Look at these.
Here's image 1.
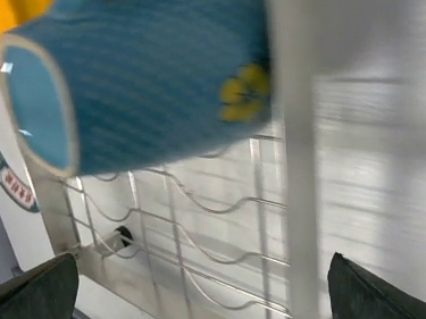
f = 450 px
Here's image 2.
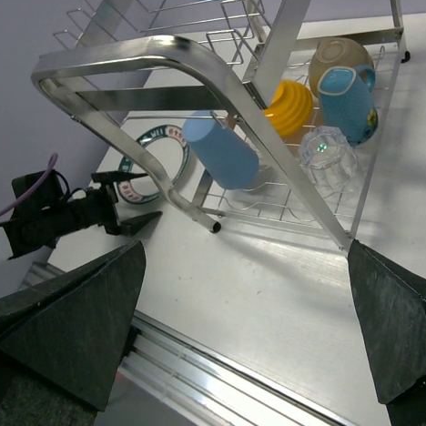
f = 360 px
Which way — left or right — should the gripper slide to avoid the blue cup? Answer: left
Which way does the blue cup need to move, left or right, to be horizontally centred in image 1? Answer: right
